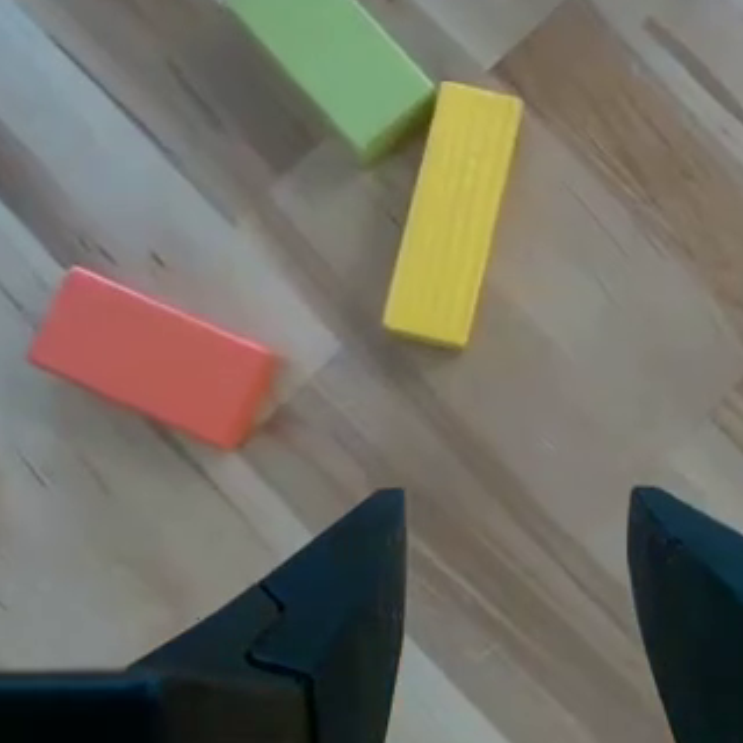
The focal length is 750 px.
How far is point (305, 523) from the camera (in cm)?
21.8
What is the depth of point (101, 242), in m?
0.225
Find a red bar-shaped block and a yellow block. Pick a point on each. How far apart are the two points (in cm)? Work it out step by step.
Red bar-shaped block: at (119, 342), depth ~ 20.6 cm
Yellow block: at (474, 124), depth ~ 21.4 cm
Difference in the image plane ~ 11.6 cm
Depth difference = 21.4 - 20.6 = 0.8 cm
Distance = sqrt(difference in the image plane**2 + depth difference**2) = sqrt(11.6**2 + 0.8**2) = 11.6 cm
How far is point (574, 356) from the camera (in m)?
0.222
